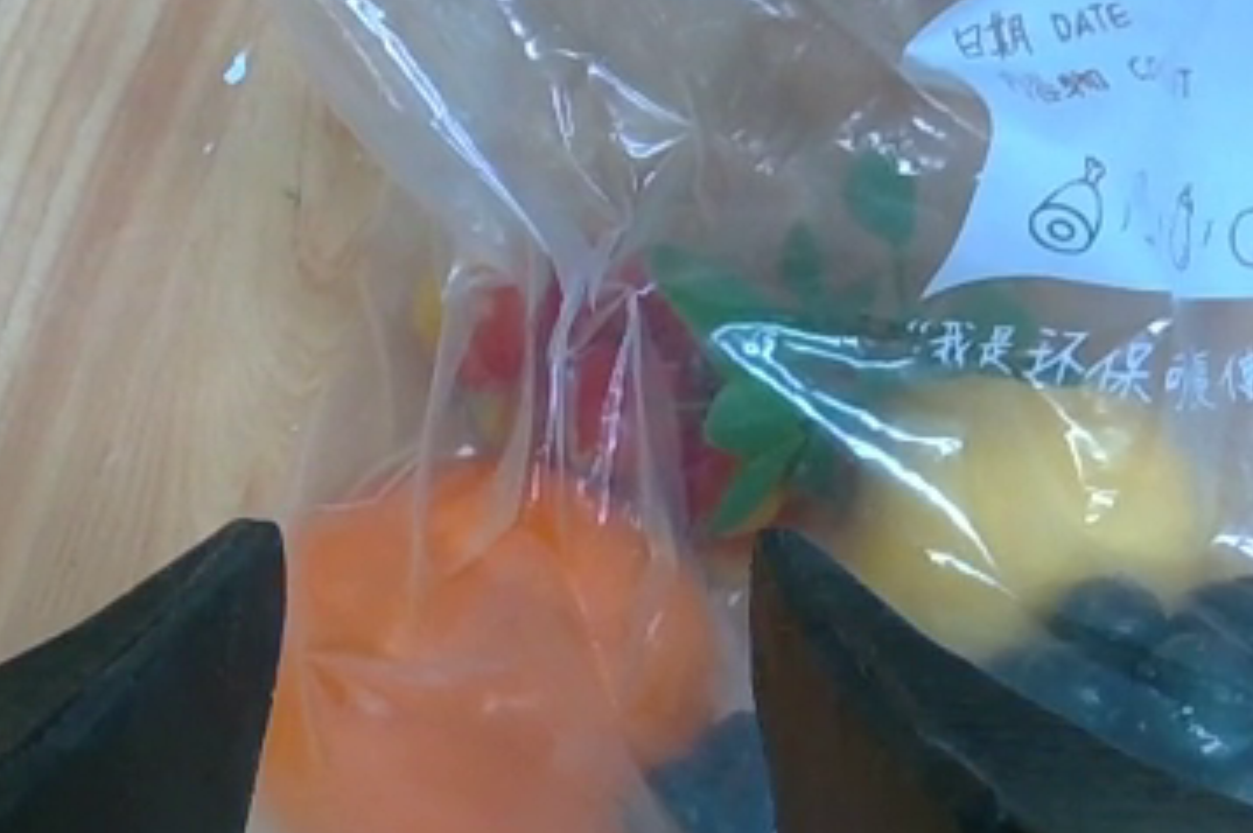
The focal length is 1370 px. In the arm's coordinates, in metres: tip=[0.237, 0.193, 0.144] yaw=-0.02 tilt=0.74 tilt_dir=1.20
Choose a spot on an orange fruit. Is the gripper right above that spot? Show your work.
Orange fruit: pixel (498, 645)
Where the gripper would land: (340, 364)
Offset right in the image: about 0.013 m
Offset up in the image: about -0.032 m
Image right, in the arm's axes = (cos(yaw), sin(yaw)) = (cos(-0.02), sin(-0.02)) = (1.000, -0.020)
Image up, in the arm's axes = (-sin(yaw), cos(yaw)) = (0.020, 1.000)
Move = offset right * image right + offset up * image up = 0.013 * (1.000, -0.020) + (-0.032) * (0.020, 1.000) = (0.012, -0.032) m
New position = tip + move = (0.237, 0.193) + (0.012, -0.032) = (0.249, 0.161) m
Length of the move = sqrt(0.012^2 + (-0.032)^2) = 0.034 m
Lined up (within 0.02 m)? 0.034 >= 0.02, so no
